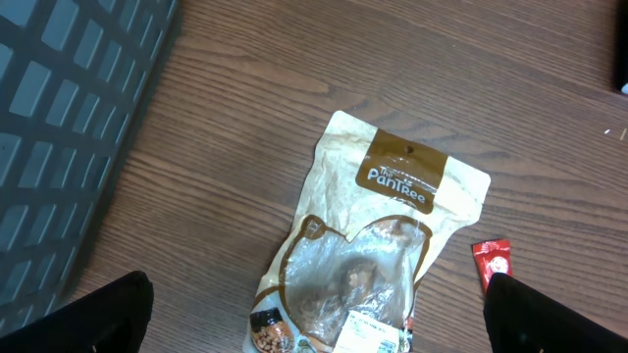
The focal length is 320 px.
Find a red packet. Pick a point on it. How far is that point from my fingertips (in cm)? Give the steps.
Where the fingertips would meet: pixel (311, 290), depth: about 9.5 cm
Red packet: pixel (492, 251), depth: about 29.3 cm
Ahead = object depth - fingertip depth = 29.3 - 9.5 = 19.8 cm
Right of the fingertips: about 16.5 cm
Down from the fingertips: about 3.5 cm
Total distance = sqrt(ahead^2 + right^2 + down^2) = sqrt(19.8^2 + 16.5^2 + 3.5^2) = 26.0 cm
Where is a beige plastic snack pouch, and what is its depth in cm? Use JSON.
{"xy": [391, 194], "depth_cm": 26.7}
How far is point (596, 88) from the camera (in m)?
0.317
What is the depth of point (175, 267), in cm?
28.5
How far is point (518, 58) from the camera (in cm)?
31.7
